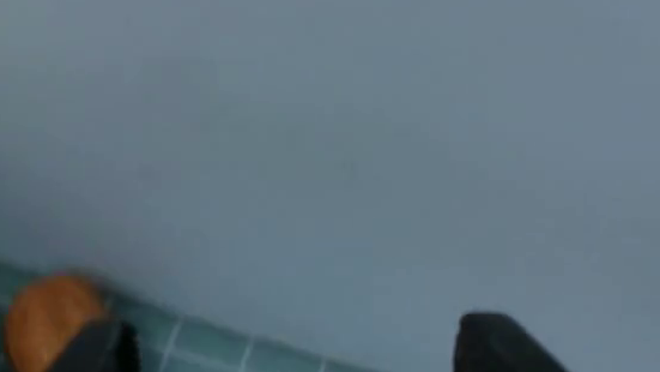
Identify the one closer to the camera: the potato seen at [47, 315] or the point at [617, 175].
the point at [617, 175]
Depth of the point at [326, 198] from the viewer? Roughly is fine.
~23 inches
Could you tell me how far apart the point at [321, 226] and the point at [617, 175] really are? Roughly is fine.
~6 inches
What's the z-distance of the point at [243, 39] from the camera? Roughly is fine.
~20 inches
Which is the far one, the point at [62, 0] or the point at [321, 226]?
the point at [321, 226]
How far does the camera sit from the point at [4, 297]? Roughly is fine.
~27 inches
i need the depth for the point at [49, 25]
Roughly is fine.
~21 inches
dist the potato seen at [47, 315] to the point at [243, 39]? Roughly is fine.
~9 inches
